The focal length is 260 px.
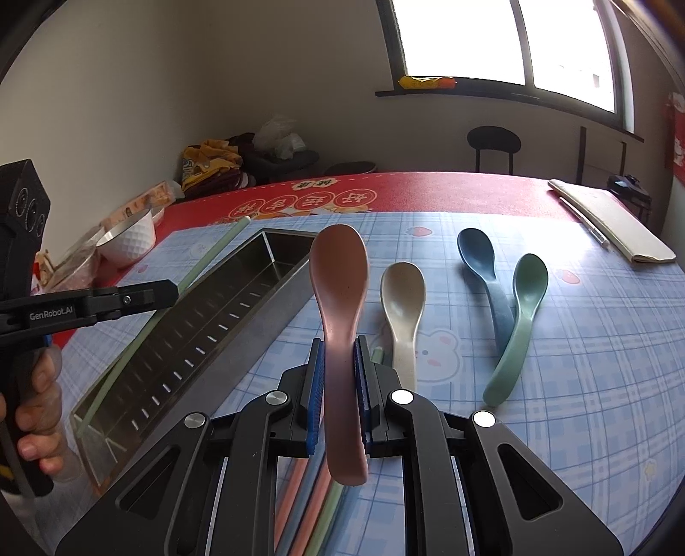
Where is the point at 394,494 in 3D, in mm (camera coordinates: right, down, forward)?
(30, 109, 104)

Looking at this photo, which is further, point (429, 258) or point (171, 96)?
point (171, 96)

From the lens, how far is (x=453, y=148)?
100.2 cm

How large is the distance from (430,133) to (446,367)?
1.162m

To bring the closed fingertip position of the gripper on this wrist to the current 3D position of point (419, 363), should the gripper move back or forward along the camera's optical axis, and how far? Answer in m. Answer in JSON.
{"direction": "forward", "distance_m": 0.038}

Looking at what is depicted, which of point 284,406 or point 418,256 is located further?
point 418,256

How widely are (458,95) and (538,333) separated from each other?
1159mm

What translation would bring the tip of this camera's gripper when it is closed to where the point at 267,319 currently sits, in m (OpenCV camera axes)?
(-0.053, -0.011, 0.060)

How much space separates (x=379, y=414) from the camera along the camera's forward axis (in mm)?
73

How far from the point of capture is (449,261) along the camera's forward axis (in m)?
0.246

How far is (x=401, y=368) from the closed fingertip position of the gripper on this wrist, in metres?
0.042

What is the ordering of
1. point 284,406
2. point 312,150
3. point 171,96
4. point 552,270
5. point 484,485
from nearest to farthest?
point 484,485
point 284,406
point 552,270
point 171,96
point 312,150

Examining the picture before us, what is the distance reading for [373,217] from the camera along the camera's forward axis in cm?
34.7

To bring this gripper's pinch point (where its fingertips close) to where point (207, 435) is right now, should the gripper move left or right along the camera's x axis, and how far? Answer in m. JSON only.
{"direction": "left", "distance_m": 0.039}

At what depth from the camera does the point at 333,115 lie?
3.441ft

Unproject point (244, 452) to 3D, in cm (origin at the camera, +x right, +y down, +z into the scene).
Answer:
(-2.4, 4.3, 5.5)

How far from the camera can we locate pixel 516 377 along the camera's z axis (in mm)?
125

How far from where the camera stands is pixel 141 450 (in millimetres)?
99

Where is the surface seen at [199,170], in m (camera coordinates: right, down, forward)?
(-0.504, -0.418, 0.809)

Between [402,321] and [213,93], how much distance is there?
143.8 cm

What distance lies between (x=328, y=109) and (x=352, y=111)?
0.374ft

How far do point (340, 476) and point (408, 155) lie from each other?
49.02 inches

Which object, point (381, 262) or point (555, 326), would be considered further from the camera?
point (381, 262)

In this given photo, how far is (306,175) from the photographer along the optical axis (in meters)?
1.203

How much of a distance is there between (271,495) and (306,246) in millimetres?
230

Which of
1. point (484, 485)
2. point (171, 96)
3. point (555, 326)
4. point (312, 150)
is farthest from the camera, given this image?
point (312, 150)

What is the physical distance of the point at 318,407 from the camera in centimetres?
8.5
